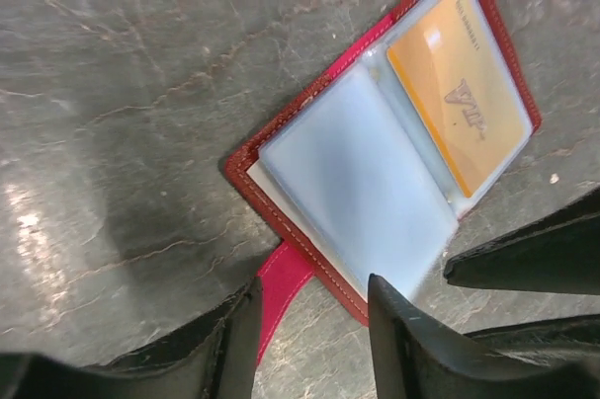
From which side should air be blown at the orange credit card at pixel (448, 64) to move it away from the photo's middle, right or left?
left
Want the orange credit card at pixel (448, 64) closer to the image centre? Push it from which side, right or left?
right
